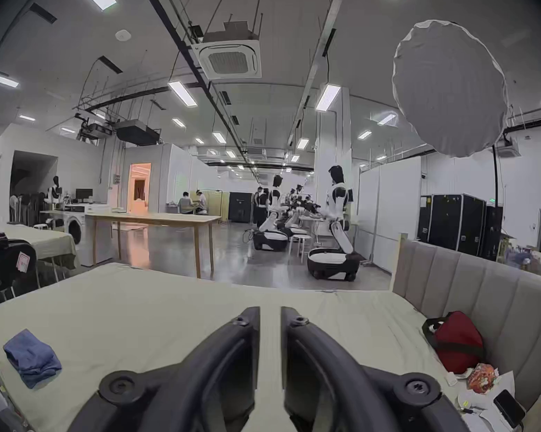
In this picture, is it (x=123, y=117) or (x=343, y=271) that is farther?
(x=123, y=117)

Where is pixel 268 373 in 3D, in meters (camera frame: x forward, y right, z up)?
(0.440, -0.006, -0.447)

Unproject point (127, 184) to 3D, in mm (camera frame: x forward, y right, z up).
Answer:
(6559, -5780, 1336)

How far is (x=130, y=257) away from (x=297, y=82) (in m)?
6.662

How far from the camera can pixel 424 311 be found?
2.229 feet

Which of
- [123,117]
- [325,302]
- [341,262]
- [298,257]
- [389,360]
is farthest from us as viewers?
[123,117]

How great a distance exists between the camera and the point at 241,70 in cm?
278.2

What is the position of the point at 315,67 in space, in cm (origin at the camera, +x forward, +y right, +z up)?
(358.4, 101.0, 340.0)

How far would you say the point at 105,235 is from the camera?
2.202 m

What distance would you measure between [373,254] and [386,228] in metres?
0.544

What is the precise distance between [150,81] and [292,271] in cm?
660.0

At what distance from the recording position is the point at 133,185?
677.3 centimetres

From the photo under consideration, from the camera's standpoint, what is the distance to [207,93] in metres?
4.060

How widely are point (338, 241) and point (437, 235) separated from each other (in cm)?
262.3

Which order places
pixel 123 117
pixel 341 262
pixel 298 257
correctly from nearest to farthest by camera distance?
pixel 341 262, pixel 298 257, pixel 123 117

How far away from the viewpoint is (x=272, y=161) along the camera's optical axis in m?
8.587

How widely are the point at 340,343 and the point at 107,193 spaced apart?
27.523ft

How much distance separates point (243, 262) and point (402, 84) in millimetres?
3066

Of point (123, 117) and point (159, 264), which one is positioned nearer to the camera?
point (159, 264)

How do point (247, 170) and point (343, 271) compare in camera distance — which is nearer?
point (343, 271)

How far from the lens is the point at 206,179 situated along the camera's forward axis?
26.160 ft

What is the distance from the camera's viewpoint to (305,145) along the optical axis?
720.2 cm

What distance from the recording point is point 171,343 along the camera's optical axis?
51.2 centimetres
